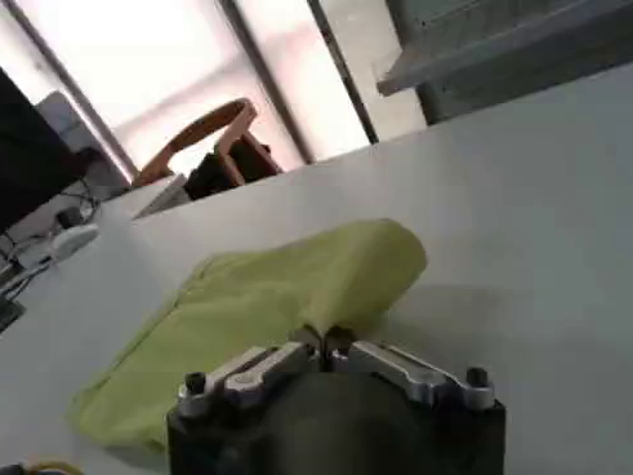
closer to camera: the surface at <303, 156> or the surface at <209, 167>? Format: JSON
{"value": "surface at <209, 167>"}

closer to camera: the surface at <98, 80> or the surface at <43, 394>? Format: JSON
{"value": "surface at <43, 394>"}

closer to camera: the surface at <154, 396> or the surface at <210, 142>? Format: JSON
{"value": "surface at <154, 396>"}

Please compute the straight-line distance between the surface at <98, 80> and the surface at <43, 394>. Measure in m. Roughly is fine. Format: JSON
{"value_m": 2.3}

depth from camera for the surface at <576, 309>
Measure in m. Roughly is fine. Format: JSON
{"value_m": 0.2}

